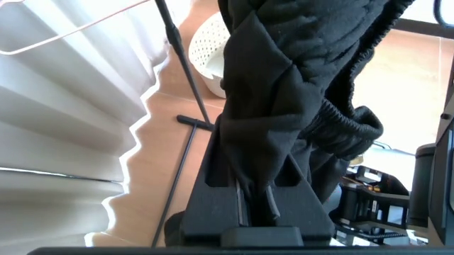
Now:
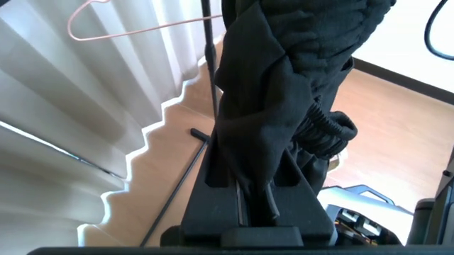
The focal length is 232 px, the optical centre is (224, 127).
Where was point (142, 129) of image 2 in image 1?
[130, 128]
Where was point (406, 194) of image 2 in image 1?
[400, 134]
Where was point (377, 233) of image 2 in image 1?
[378, 179]
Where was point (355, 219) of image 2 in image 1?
[355, 171]
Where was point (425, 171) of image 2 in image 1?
[415, 107]
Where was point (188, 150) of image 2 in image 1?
[179, 138]
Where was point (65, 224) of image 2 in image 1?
[72, 239]
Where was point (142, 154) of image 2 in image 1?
[136, 153]
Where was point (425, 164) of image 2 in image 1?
[414, 101]
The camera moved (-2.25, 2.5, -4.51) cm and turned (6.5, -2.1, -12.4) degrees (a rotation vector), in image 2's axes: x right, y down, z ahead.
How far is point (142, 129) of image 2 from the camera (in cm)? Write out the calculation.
In image 1: (130, 128)
Lens distortion: small
Corrected for the turn = (130, 128) rotated by (-6.5, 2.1, 12.4) degrees = (139, 135)
Disparity in y = 135 - 129 = 6 px, too small to triangulate
Depth ≈ 144.2 cm
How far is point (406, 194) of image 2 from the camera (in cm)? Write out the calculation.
In image 1: (400, 134)
Lens distortion: small
Corrected for the turn = (400, 134) rotated by (-6.5, 2.1, 12.4) degrees = (409, 202)
Disparity in y = 202 - 194 = 8 px, too small to triangulate
Depth ≈ 123.1 cm
